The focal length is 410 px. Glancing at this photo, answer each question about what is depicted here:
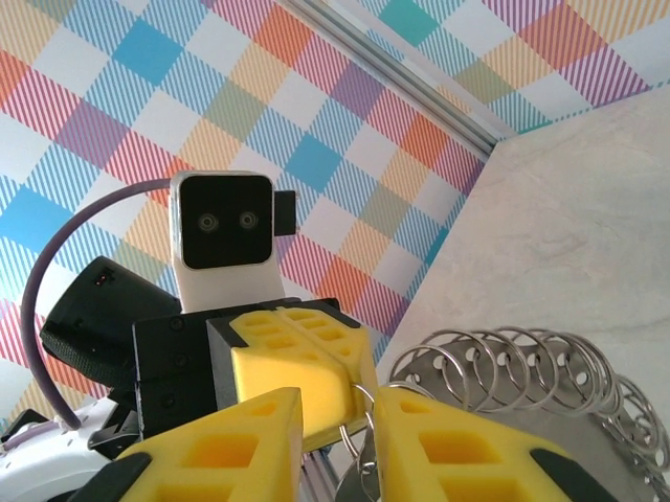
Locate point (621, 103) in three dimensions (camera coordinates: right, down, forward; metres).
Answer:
(0.414, -0.213, 0.580)

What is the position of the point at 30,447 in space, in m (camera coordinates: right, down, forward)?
(-0.258, 0.168, 0.351)

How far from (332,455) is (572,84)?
74.3 centimetres

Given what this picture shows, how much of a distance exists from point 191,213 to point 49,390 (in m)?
0.157

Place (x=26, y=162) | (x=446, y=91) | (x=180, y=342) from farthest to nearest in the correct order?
(x=446, y=91)
(x=26, y=162)
(x=180, y=342)

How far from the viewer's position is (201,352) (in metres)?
0.172

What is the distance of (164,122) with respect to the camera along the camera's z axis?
0.730 m

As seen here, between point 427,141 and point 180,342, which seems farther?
point 427,141

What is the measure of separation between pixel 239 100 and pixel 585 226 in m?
0.605

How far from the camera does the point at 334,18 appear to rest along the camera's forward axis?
782mm

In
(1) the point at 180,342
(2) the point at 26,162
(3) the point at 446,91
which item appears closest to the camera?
(1) the point at 180,342

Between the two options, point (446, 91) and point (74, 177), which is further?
point (446, 91)

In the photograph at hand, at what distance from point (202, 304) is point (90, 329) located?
3.30 inches

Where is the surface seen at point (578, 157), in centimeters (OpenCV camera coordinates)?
(36.4, -13.9, 59.8)

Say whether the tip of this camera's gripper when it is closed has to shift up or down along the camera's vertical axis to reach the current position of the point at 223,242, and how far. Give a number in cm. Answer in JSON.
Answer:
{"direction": "up", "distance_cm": 4.0}

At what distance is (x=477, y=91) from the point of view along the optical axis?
768 mm

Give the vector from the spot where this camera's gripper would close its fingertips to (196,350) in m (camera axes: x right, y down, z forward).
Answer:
(-0.057, 0.006, 0.079)

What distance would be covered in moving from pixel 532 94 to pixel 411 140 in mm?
241

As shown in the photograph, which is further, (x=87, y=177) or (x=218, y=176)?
(x=87, y=177)

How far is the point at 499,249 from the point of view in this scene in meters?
0.642

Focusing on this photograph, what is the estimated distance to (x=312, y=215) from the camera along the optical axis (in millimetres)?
805

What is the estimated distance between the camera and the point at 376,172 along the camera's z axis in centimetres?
83.9

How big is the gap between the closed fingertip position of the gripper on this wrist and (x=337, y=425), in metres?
0.025

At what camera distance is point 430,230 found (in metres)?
0.878

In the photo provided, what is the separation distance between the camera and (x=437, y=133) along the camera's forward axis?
2.872ft

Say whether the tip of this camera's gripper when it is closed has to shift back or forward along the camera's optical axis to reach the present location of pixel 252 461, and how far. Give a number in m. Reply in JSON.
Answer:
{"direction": "back", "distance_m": 0.031}

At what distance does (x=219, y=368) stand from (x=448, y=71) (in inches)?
30.27
